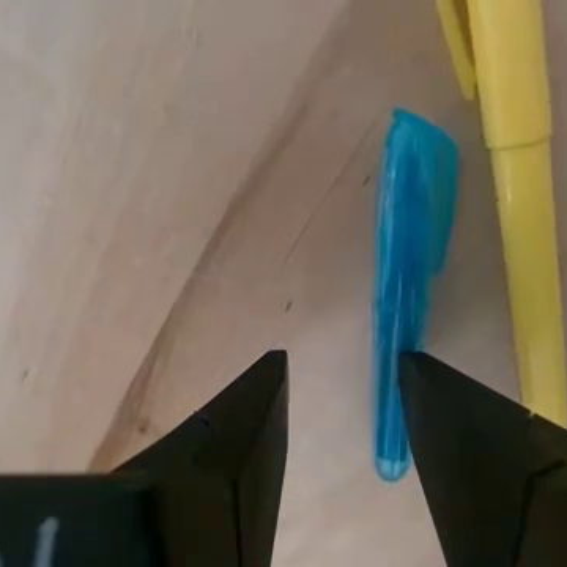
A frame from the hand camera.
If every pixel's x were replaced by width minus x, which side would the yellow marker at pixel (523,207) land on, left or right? Left
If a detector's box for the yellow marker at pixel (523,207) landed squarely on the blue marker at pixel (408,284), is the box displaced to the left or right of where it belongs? Left
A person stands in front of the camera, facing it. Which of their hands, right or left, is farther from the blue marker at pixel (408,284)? Right
